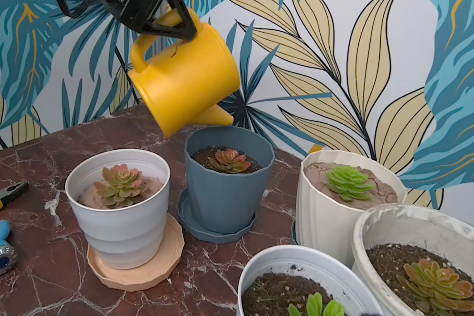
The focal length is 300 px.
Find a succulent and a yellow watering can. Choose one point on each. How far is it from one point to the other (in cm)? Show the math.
Succulent: pixel (228, 159), depth ≈ 40.0 cm
Yellow watering can: pixel (186, 81), depth ≈ 32.2 cm
Gap in the image plane ≈ 9.2 cm
Depth gap = 40.0 − 32.2 = 7.8 cm
Distance = √(gap in the image plane² + depth gap²) = √(9.2² + 7.8²) = 12.1 cm
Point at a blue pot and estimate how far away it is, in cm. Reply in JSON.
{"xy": [226, 192], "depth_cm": 35.6}
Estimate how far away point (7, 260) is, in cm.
35.2
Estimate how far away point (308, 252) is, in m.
0.264
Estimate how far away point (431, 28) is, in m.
0.431
